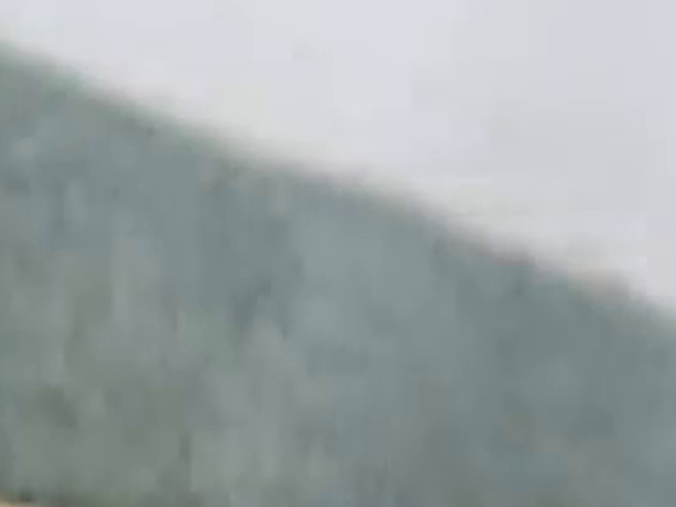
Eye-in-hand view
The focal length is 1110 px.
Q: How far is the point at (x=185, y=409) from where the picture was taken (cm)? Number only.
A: 29.0
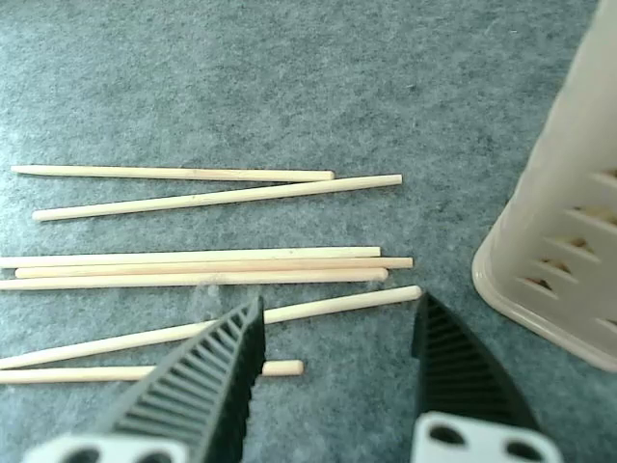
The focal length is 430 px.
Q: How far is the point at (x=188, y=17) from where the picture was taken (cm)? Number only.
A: 25.9
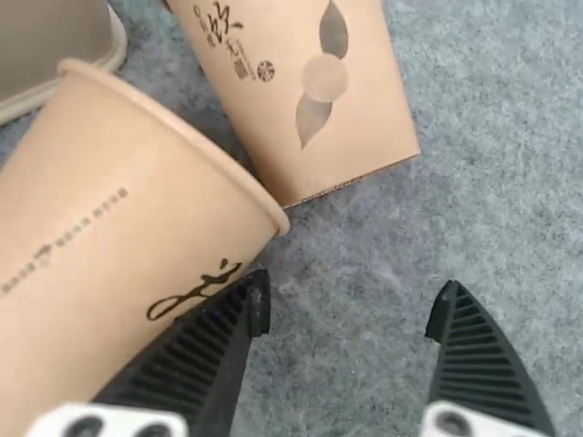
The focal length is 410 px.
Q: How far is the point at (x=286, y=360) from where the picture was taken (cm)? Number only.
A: 14.9
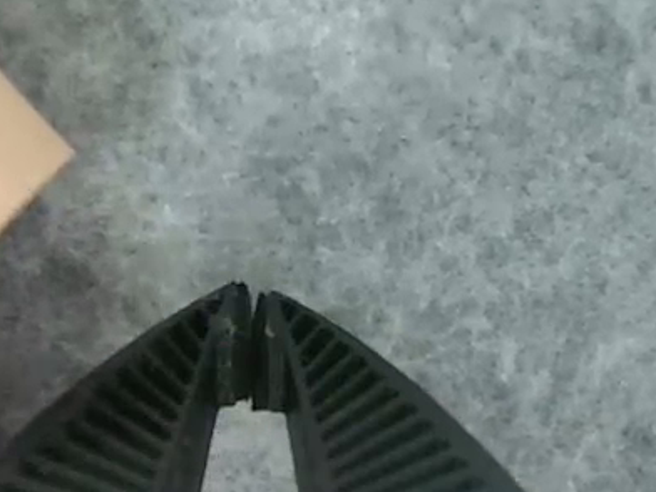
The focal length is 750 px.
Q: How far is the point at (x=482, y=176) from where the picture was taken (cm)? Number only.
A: 12.8
